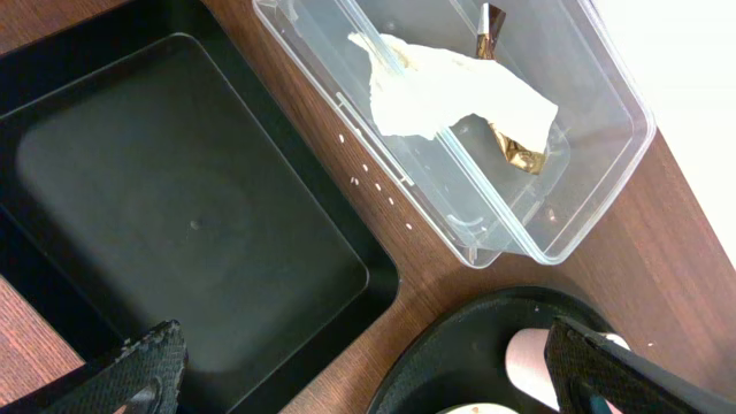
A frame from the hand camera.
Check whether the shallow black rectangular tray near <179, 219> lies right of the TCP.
no
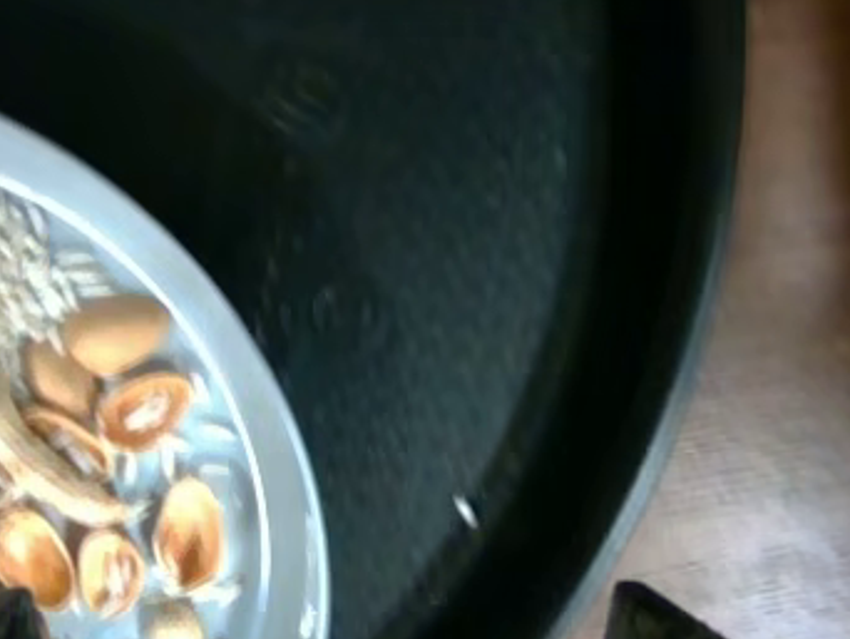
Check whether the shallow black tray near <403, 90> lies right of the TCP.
yes
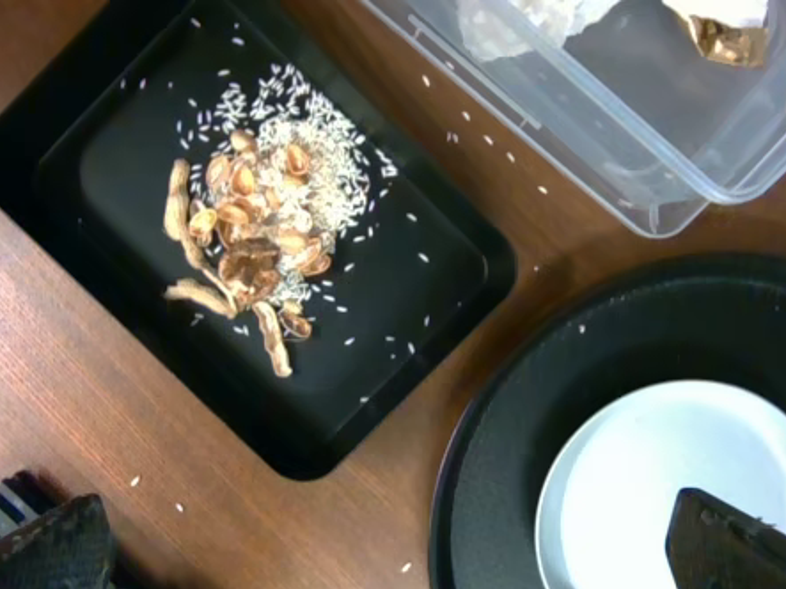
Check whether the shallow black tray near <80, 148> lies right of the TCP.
no
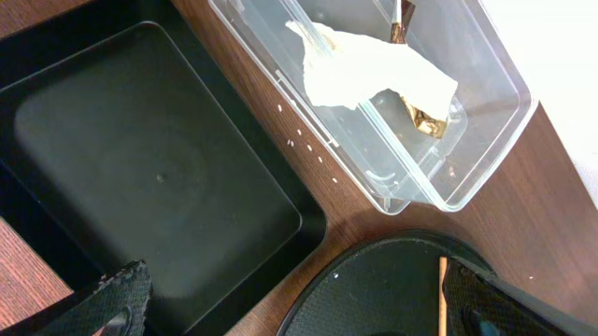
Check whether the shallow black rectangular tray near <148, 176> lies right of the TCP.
no
